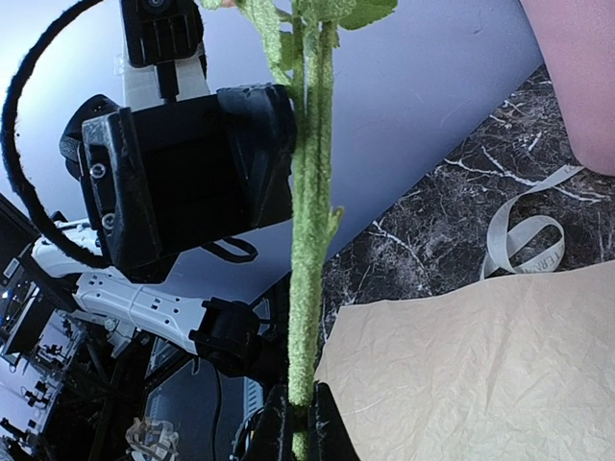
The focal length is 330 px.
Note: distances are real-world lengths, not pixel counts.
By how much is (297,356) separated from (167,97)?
5.66 inches

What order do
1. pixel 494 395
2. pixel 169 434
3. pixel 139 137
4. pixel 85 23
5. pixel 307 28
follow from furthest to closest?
pixel 169 434 > pixel 85 23 > pixel 494 395 > pixel 139 137 > pixel 307 28

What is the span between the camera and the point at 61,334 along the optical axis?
255.0cm

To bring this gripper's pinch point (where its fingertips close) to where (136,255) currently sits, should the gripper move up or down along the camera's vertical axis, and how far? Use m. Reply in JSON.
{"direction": "up", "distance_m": 0.042}

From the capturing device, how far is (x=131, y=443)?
23.22 inches

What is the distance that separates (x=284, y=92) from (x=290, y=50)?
1.3 centimetres

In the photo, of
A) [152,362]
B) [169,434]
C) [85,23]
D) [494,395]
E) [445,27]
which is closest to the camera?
[494,395]

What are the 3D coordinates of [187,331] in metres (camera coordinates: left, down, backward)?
(0.135, 0.122, -0.373)

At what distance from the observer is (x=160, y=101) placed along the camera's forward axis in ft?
0.52

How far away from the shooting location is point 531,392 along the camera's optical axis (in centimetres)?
20.4

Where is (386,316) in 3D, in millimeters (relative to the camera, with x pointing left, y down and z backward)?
(-110, 106, -390)

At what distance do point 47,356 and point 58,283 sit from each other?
295.5cm

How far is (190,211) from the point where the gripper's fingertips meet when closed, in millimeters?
91

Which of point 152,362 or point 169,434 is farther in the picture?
point 152,362

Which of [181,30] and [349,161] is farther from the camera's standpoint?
[349,161]

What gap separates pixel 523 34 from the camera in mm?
456

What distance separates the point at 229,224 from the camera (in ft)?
0.49

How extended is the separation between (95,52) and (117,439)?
289.7 centimetres

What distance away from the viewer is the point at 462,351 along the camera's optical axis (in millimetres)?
280

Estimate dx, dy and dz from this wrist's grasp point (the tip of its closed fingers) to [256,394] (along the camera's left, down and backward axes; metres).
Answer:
(0.066, 0.200, -0.371)

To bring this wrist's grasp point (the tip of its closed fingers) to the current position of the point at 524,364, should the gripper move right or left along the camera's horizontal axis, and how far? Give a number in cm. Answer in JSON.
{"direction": "right", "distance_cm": 19.7}

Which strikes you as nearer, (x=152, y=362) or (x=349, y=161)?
(x=349, y=161)

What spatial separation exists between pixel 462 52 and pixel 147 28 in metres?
0.55

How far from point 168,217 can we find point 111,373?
327.6 cm

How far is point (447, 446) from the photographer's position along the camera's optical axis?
23.0cm

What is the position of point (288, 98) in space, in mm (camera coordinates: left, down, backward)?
(3, -36, -85)

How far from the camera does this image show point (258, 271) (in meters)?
0.64
